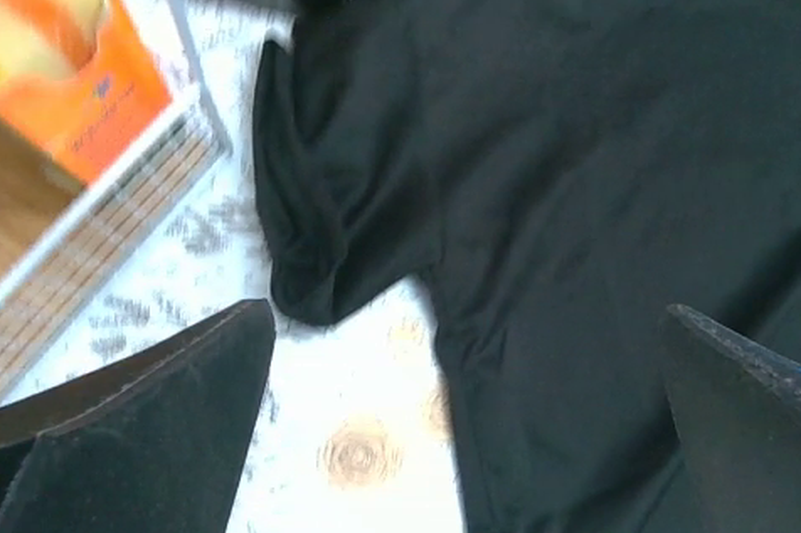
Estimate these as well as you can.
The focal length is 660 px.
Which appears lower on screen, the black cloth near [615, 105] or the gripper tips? The gripper tips
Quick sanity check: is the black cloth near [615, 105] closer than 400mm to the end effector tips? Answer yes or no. Yes
